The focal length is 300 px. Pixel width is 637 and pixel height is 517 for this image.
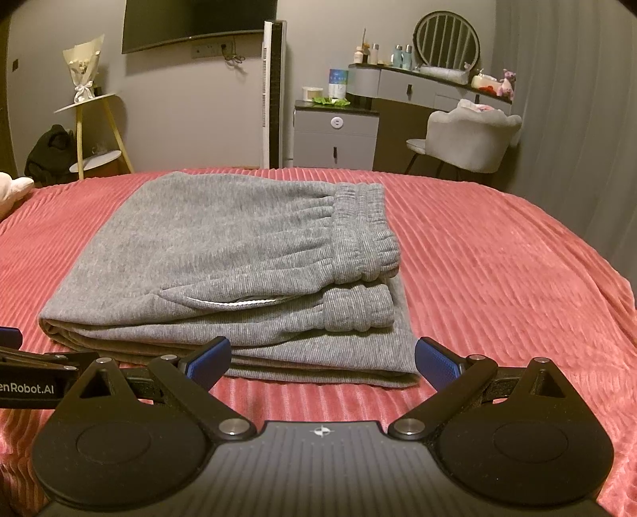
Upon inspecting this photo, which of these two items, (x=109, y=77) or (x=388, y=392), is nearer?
(x=388, y=392)

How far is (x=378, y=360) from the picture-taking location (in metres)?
0.187

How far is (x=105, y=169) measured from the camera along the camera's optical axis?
1404 millimetres

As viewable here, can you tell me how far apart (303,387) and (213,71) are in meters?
1.782

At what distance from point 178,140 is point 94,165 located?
21.39 inches

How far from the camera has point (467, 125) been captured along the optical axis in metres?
1.012

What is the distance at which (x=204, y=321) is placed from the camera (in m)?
0.180

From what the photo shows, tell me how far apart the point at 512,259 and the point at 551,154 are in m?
1.054

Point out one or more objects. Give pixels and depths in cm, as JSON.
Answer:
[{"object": "dressing table", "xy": [430, 88], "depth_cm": 111.9}, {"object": "yellow-legged side table", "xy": [103, 160], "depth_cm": 133.2}, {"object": "grey chair", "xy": [466, 139], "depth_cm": 106.2}, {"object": "grey cabinet", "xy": [337, 135], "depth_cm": 125.5}]

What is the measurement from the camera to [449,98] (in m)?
1.143

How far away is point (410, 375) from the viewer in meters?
0.199

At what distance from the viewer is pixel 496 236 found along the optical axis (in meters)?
0.374

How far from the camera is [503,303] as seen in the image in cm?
26.6

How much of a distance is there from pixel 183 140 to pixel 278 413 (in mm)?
1822

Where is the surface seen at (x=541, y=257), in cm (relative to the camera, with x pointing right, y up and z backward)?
(31.1, 1.7, -33.7)

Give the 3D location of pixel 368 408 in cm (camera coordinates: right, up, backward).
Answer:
(3.2, -9.4, -18.3)

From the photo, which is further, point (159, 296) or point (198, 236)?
point (198, 236)

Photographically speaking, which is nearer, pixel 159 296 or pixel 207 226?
pixel 159 296
